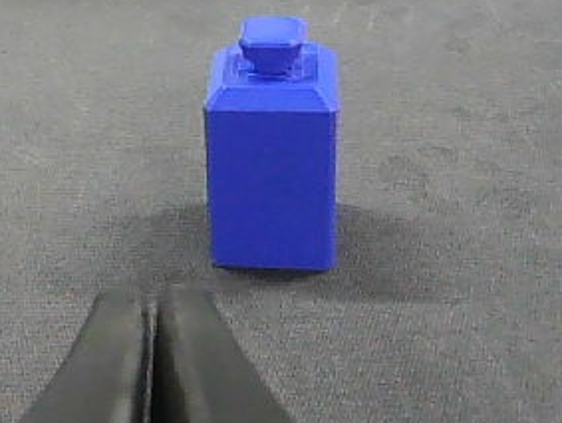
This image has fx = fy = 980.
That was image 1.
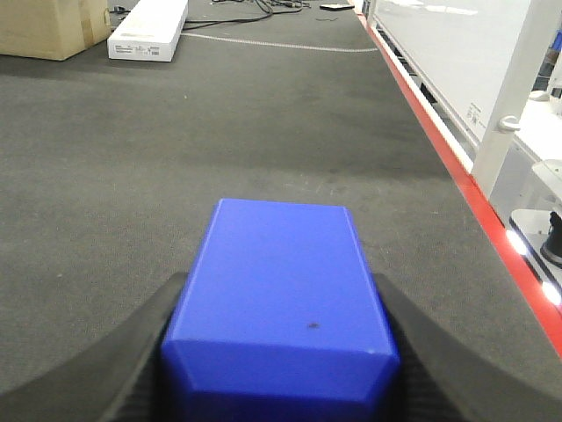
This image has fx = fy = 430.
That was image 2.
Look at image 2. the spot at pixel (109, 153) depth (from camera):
63.9 centimeters
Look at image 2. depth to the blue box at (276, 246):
11.3 centimeters
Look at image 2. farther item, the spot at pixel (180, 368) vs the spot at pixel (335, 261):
the spot at pixel (335, 261)
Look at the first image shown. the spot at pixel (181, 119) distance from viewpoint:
46.5 centimeters
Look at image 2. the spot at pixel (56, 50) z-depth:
95.4 centimeters
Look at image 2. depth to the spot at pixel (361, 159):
68.5 centimeters
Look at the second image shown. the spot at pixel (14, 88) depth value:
81.8 centimeters
